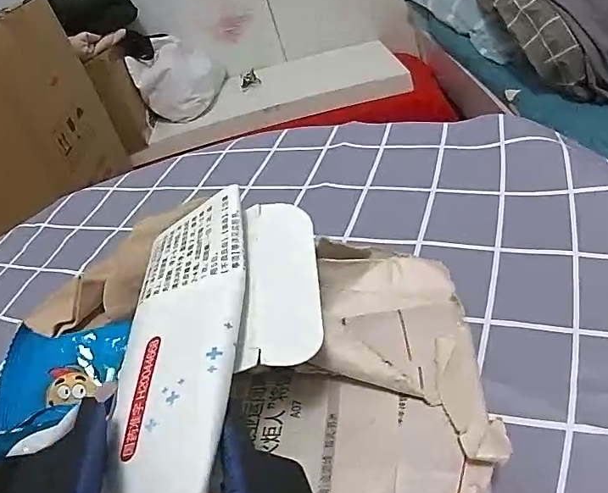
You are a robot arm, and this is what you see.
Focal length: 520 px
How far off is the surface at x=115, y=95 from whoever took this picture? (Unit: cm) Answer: Estimated at 109.1 cm.
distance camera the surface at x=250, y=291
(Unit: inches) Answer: Roughly 5.5 in.
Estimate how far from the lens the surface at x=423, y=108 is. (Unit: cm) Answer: Roughly 111.8 cm from the viewpoint.
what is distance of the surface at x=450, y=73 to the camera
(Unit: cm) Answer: 116.8 cm, roughly.
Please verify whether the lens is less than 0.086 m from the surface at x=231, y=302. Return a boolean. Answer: False
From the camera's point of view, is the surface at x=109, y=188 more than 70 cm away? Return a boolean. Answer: False
